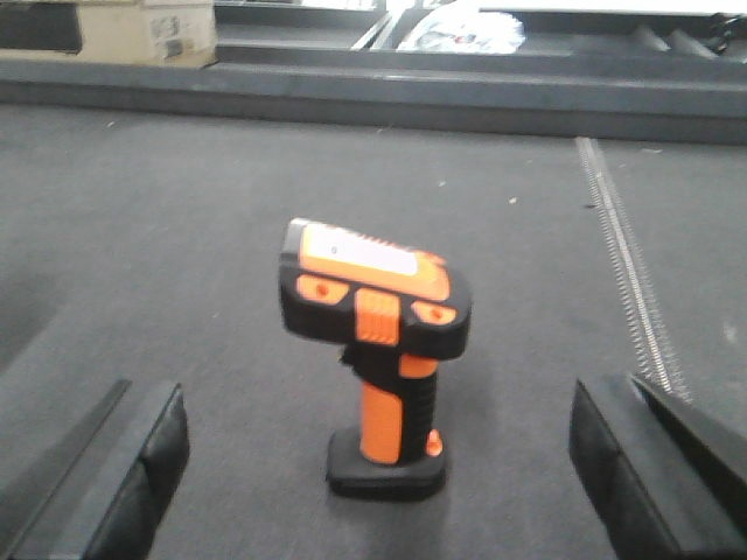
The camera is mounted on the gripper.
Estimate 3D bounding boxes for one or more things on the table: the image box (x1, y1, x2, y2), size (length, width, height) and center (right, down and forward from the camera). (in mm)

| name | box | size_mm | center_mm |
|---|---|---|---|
| orange black handheld tool | [279, 218, 472, 498] | [92, 46, 185] | [4, 59, 334] |

